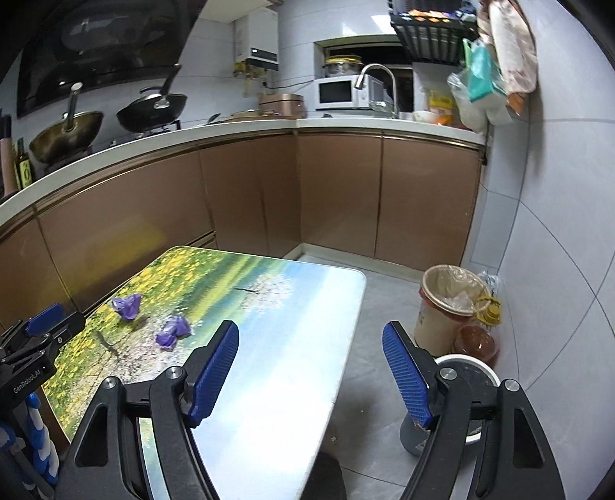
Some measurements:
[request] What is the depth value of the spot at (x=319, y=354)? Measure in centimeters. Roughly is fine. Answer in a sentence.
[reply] The spot at (x=319, y=354) lies at roughly 33 cm from the camera.
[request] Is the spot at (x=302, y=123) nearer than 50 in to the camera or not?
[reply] Yes
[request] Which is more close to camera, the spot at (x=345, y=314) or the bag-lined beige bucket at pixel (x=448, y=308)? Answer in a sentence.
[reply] From the camera's viewpoint, the closer of the spot at (x=345, y=314) and the bag-lined beige bucket at pixel (x=448, y=308) is the spot at (x=345, y=314).
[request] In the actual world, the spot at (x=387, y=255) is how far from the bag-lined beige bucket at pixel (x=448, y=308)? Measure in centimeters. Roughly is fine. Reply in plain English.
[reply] Straight-line distance, the spot at (x=387, y=255) to the bag-lined beige bucket at pixel (x=448, y=308): 58 cm.
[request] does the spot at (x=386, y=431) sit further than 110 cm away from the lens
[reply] No
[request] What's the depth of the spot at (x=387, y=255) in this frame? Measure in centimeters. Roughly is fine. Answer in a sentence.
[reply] From the viewpoint of this photo, the spot at (x=387, y=255) is 120 cm away.
